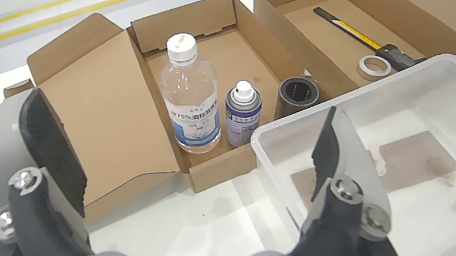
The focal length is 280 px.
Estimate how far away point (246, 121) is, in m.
0.344
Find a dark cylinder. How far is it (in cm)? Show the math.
Location: (298, 93)
Edge pixels: (277, 100), (317, 86)
Apparent size = √((317 − 277)² + (100 − 86)²) = 42 px
True size ≈ 5.6 cm
Depth = focal length × true size / apparent size = 280 × 5.6 / 42 = 37.3 cm
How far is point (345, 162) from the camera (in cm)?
9.3
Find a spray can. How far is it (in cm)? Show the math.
Location: (243, 101)
Edge pixels: (225, 113), (260, 113)
Apparent size = 260 − 225 = 35 px
True size ≈ 4.1 cm
Depth = focal length × true size / apparent size = 280 × 4.1 / 35 = 32.8 cm
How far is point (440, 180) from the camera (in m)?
0.331
